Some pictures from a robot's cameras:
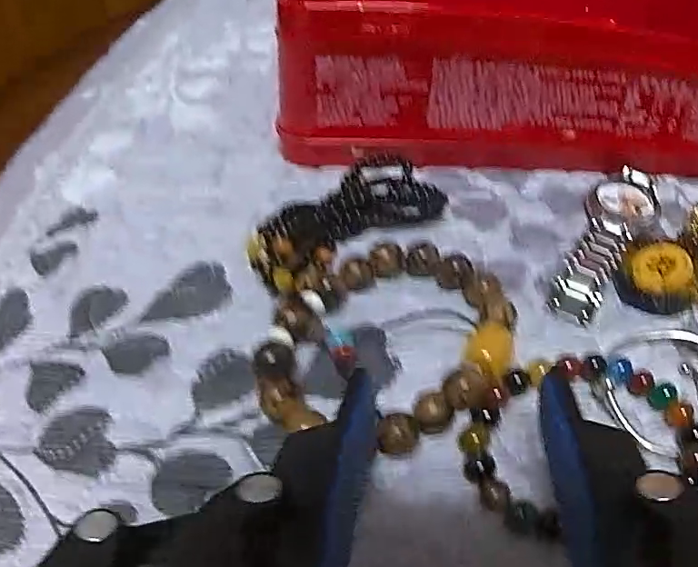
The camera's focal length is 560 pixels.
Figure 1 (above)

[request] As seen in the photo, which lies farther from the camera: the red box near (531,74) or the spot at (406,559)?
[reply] The red box near (531,74)
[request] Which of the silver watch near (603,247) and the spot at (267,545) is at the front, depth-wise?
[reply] The spot at (267,545)
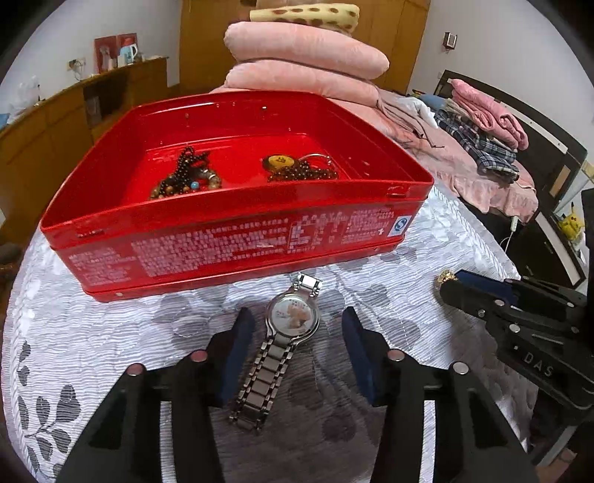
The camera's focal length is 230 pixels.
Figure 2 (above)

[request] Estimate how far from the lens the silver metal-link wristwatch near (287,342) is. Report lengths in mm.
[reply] 112 mm
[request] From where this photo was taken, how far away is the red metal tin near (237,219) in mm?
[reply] 100 mm
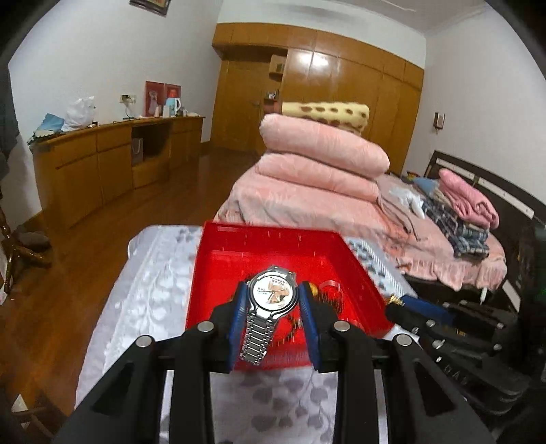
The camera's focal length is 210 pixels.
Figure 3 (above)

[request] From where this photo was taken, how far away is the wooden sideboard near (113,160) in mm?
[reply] 1170 mm
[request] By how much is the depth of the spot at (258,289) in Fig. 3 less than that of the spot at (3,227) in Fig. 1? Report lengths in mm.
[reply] 81 mm
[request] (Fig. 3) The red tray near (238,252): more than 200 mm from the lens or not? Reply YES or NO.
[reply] YES
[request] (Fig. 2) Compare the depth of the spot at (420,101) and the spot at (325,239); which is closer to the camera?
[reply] The spot at (325,239)
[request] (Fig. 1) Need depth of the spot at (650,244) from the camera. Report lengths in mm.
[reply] 180 mm
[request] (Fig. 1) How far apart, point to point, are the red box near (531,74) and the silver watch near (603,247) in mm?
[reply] 72 mm
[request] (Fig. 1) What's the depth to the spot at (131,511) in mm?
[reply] 122 mm
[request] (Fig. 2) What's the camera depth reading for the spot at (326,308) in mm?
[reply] 134 mm
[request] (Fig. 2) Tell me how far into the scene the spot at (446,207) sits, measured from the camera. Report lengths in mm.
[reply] 238 mm
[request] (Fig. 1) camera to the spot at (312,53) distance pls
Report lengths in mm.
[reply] 191 mm
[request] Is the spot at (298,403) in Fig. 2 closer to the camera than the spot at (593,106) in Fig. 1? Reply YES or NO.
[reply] YES
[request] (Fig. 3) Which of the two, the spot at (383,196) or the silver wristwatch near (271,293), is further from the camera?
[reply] The spot at (383,196)
